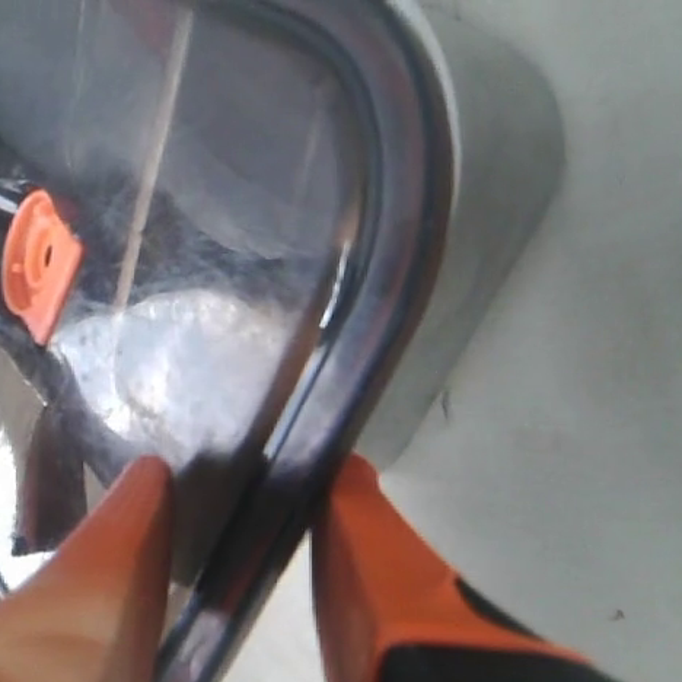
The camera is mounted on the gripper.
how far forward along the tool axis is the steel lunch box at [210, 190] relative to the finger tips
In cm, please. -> 3.1 cm
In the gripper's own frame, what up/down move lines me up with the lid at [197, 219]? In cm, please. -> 4.2 cm up
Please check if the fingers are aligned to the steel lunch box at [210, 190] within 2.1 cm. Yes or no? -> no
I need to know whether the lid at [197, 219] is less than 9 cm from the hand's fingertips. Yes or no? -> yes
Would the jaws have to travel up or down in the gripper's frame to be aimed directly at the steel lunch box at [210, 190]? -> up
